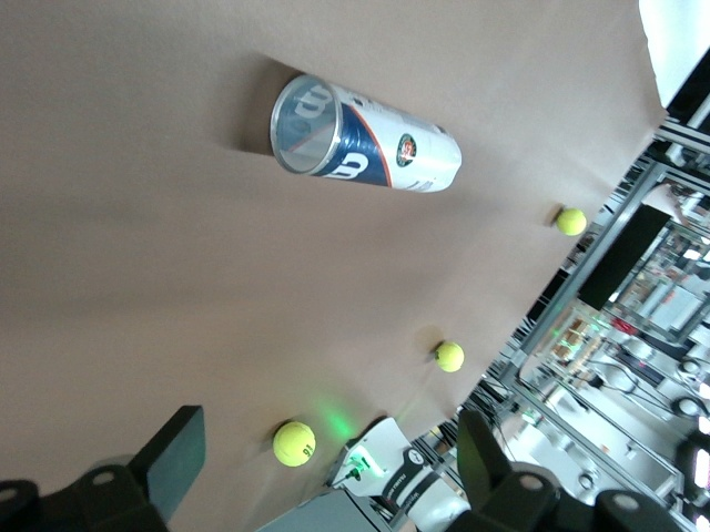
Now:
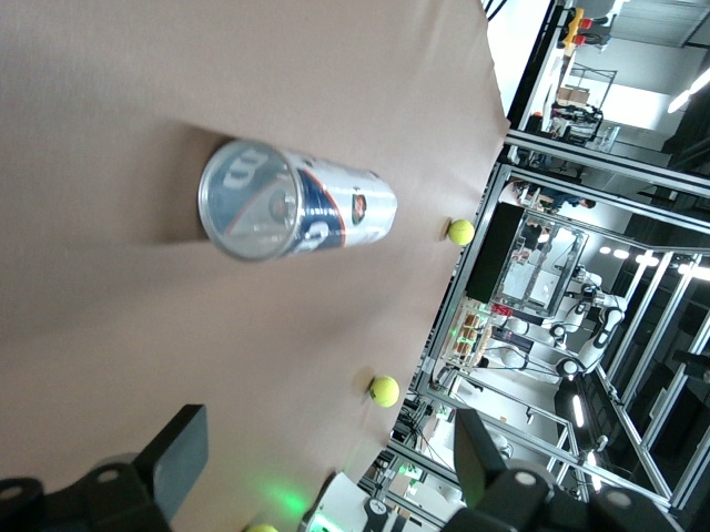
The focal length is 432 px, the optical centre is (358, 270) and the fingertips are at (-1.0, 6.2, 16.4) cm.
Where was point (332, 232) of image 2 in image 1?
[373, 166]
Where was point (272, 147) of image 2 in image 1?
[328, 84]
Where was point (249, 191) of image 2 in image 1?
[318, 122]
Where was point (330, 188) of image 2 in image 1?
[374, 127]
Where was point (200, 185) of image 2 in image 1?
[274, 108]
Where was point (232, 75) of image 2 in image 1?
[311, 21]
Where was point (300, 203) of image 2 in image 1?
[336, 131]
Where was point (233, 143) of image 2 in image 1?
[302, 77]
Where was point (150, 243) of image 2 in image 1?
[229, 147]
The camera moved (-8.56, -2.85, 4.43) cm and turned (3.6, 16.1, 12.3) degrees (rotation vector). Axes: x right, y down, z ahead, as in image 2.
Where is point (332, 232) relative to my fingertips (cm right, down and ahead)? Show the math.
Same point in image 1: (373, 166)
Lens distortion: small
With the camera's turn undone = (373, 166) rotated by (-3.6, -16.1, -12.3) degrees = (230, 203)
Parallax in x = 230 − 332 = -102 px
Pixels from centre = 230 − 358 = -128 px
Depth = (focal length × move right − pixels from centre × move ahead) / parallax = (432 × (-8.56) − (-128) × 4.43) / (-102) = (-3697.92 − (-567.04)) / (-102) = -3130.88 / (-102) = 30.7 cm
Right of the camera = (x − centre x) × depth / focal length = (332 − 358) × 30.7 / 432 = -1.8 cm
Down from the camera = (y − centre y) × depth / focal length = (232 − 270) × 30.7 / 432 = -2.7 cm
From the fingertips = (right, down, depth) − fingertips = (-1.8, -2.7, 30.7) − (-1.0, 6.2, 16.4) = (-0.8, -8.9, 14.3) cm
Would the fingertips close on that exact spot? no
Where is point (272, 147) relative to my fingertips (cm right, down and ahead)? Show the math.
Same point in image 1: (328, 84)
Lens distortion: small
With the camera's turn undone = (328, 84) rotated by (-3.6, -16.1, -12.3) degrees = (164, 127)
Parallax in x = 164 − 272 = -108 px
Pixels from centre = 164 − 358 = -194 px
Depth = (focal length × move right − pixels from centre × move ahead) / parallax = (432 × (-8.56) − (-194) × 4.43) / (-108) = (-3697.92 − (-859.42)) / (-108) = -2838.5 / (-108) = 26.3 cm
Right of the camera = (x − centre x) × depth / focal length = (272 − 358) × 26.3 / 432 = -5.2 cm
Down from the camera = (y − centre y) × depth / focal length = (147 − 270) × 26.3 / 432 = -7.5 cm
From the fingertips = (right, down, depth) − fingertips = (-5.2, -7.5, 26.3) − (-1.0, 6.2, 16.4) = (-4.2, -13.7, 9.9) cm
Would the fingertips close on that exact spot? no
